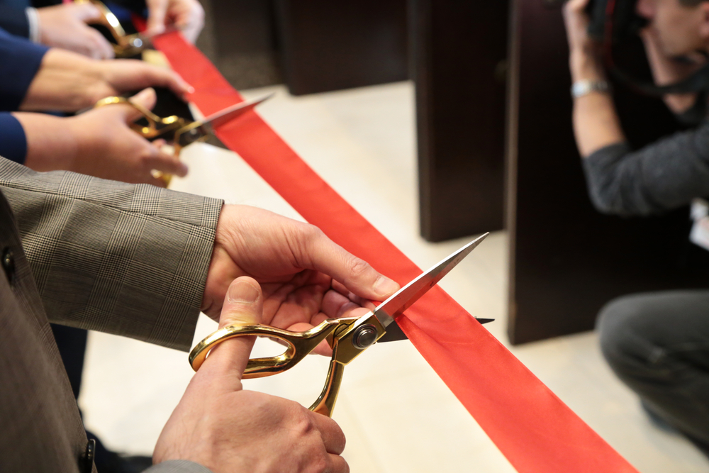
Operator: how big is the gold scissors near x=334, y=333 lengthwise
A rough figure will do.
Robot: 22 centimetres
